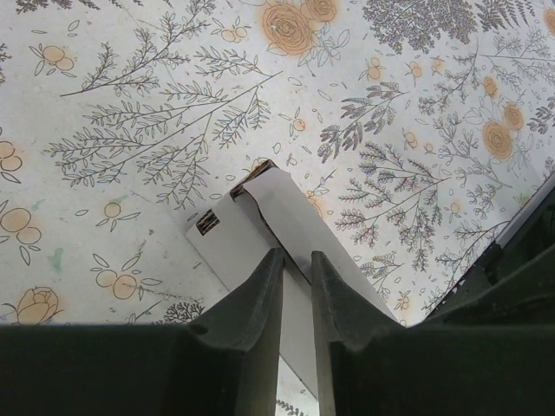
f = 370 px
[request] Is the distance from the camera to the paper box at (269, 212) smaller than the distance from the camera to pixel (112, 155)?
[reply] Yes.
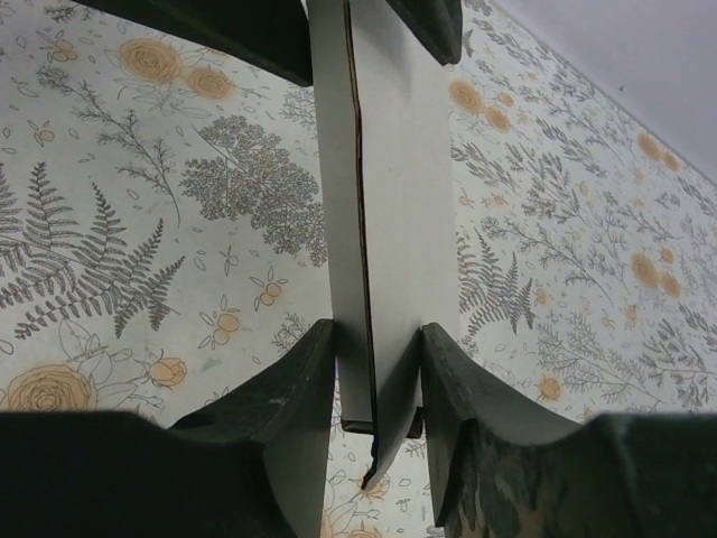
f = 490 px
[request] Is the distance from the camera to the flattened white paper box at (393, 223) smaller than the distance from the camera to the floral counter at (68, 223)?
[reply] Yes.
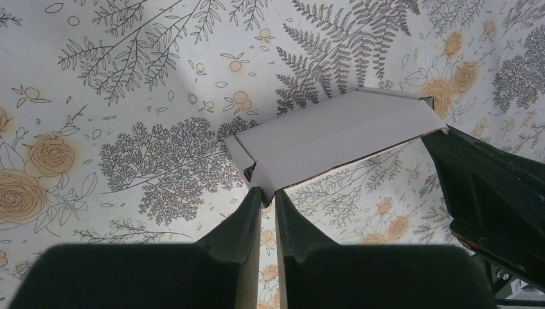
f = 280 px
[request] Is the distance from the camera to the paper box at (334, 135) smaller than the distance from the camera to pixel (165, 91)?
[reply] Yes.
